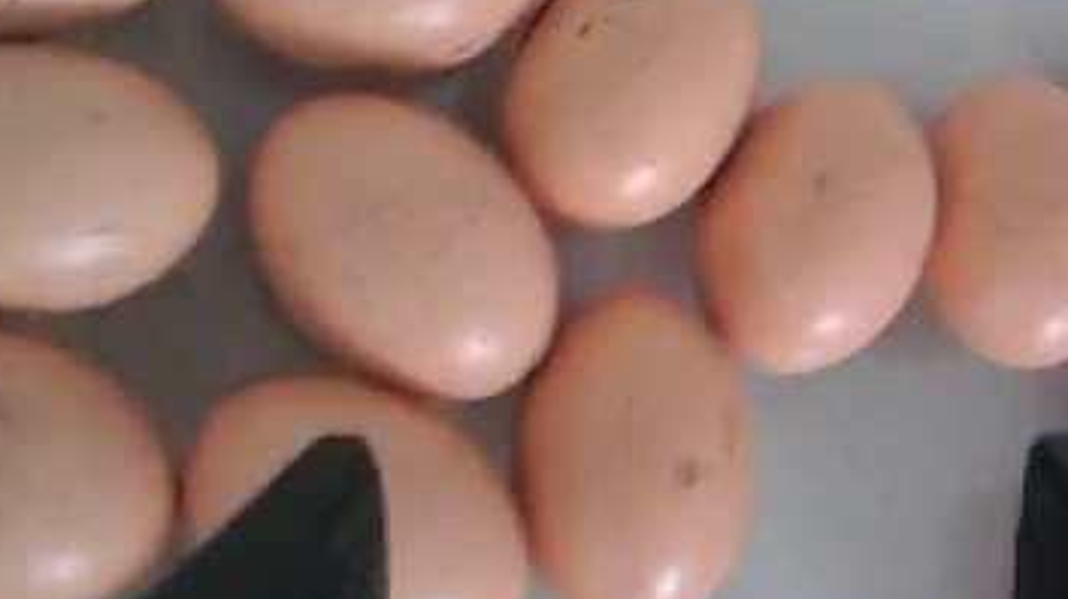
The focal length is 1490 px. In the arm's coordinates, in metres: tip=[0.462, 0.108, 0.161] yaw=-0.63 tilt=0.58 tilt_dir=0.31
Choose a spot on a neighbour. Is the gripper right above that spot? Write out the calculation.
Neighbour: at (443, 509)
Going straight down, the gripper lands at: (436, 417)
Gap right in the image ≈ 0.000 m
Gap up in the image ≈ -0.014 m
Image right, in the arm's axes = (cos(yaw), sin(yaw)) = (cos(-0.63), sin(-0.63)) = (0.808, -0.589)
Image up, in the arm's axes = (-sin(yaw), cos(yaw)) = (0.589, 0.808)
Move = gap right × image right + gap up × image up = 0.000 × (0.808, -0.589) + (-0.014) × (0.589, 0.808) = (-0.008, -0.011) m
Target = tip + move = (0.462, 0.108) + (-0.008, -0.011) = (0.454, 0.097) m
Length of the move = √((-0.008)² + (-0.011)²) = 0.014 m
Lined up (within 0.02 m)? 0.014 < 0.02, so yes
